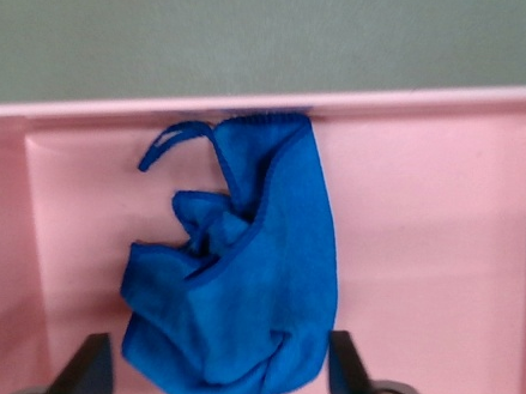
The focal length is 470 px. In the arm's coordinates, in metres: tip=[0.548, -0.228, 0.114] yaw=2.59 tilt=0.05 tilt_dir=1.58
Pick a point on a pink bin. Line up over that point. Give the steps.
Pink bin: at (482, 200)
Going straight down, the gripper lands at: (222, 284)
Offset right in the picture ≈ 0.157 m
Offset up in the picture ≈ 0.026 m
Picture right, in the arm's axes = (cos(yaw), sin(yaw)) = (cos(2.59), sin(2.59)) = (-0.852, 0.524)
Picture up, in the arm's axes = (-sin(yaw), cos(yaw)) = (-0.524, -0.852)
Move = offset right · picture right + offset up · picture up = 0.157 · (-0.852, 0.524) + 0.026 · (-0.524, -0.852) = (-0.147, 0.060) m
Goal = tip + move = (0.548, -0.228) + (-0.147, 0.060) = (0.401, -0.168) m
Length of the move = √((-0.147)² + 0.060²) = 0.159 m
Lined up before moving (within 0.02 m)? 0.159 ≥ 0.02, so no
